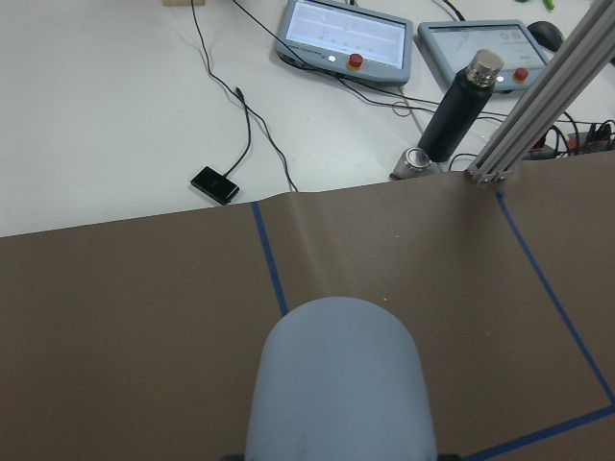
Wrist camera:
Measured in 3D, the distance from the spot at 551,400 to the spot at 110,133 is 75.6 cm.
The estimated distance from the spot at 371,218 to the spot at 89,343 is 41.4 cm.
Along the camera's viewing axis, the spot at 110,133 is 71.4 cm out.
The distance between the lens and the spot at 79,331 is 52.7 cm.
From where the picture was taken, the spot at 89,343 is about 52.4 cm away.
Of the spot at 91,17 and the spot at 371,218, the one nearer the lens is the spot at 371,218.
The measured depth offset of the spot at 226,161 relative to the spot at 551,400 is 13.7 cm.
